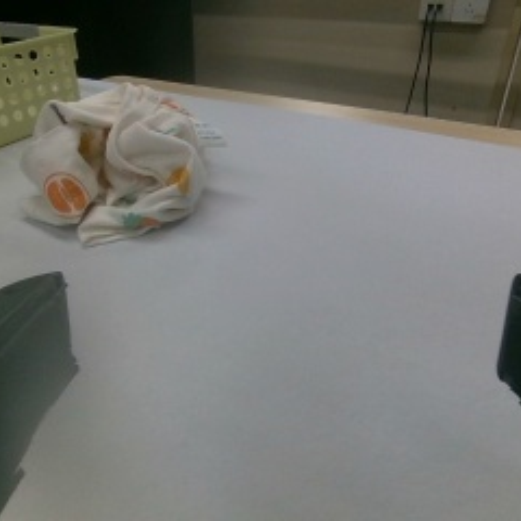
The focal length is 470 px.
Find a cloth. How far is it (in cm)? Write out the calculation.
Pixel: (111, 161)
Edges: (35, 125), (195, 204)
Size in pixels = √((195 − 35)² + (204 − 125)²) = 178 px
Actual size ≈ 11.4 cm
Distance = focal length × actual size / size in pixels = 470 × 11.4 / 178 = 30.1 cm
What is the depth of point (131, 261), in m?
0.268
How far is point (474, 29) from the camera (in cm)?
127.5
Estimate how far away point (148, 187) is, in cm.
29.3
